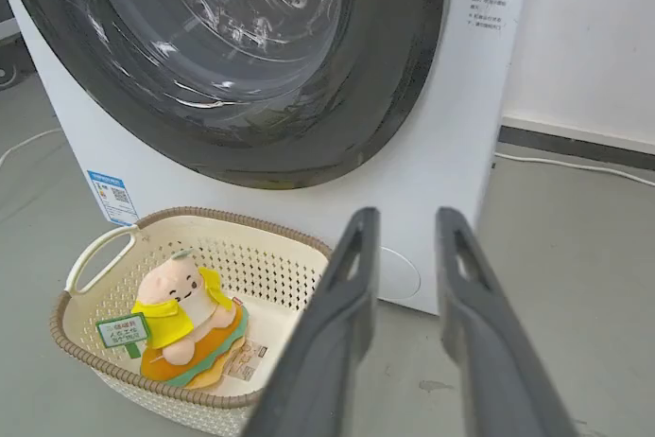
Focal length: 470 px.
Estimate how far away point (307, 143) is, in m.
0.483
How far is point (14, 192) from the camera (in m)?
0.893
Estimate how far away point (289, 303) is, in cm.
68.0
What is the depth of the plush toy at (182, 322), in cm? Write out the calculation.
Real size ≈ 13.3 cm
Opposite edges: (137, 296), (230, 350)
Size in pixels = sqrt((230 - 137)^2 + (350 - 296)^2) = 108 px
Depth = focal length * real size / size in pixels = 470 * 13.3 / 108 = 57.9 cm
